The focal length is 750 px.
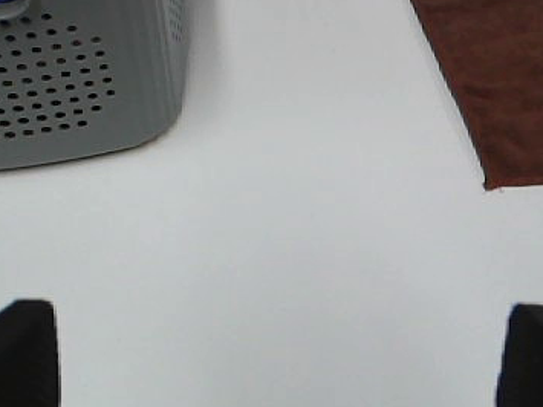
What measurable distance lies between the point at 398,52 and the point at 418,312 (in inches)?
8.31

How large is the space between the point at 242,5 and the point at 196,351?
0.951ft

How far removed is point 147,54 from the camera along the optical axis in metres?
0.43

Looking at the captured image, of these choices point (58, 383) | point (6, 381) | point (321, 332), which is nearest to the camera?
point (6, 381)

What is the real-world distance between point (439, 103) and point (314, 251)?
14.8 cm

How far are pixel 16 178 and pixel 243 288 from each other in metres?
0.17

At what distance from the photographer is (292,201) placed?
1.506 ft

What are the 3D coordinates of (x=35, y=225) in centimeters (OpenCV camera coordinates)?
(-14.0, 1.3, 45.5)

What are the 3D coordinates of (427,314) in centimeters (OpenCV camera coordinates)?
(8.4, 5.9, 41.0)

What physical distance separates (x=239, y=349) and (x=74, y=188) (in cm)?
15.3

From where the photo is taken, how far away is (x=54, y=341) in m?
0.12

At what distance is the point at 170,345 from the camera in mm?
404

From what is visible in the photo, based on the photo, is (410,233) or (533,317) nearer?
(533,317)

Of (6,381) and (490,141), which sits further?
(490,141)

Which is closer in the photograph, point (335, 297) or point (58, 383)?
point (58, 383)

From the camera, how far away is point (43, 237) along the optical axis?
1.475ft

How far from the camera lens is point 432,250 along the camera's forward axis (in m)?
0.43

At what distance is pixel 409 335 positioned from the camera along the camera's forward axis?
40.3cm

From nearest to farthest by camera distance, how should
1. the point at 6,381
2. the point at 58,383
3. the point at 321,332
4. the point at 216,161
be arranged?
the point at 6,381 < the point at 58,383 < the point at 321,332 < the point at 216,161

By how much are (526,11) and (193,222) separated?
0.30m

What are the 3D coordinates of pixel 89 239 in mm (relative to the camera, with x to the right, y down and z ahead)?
(-107, 21, 448)

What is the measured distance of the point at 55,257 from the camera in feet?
1.45

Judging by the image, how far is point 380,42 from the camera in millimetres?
546
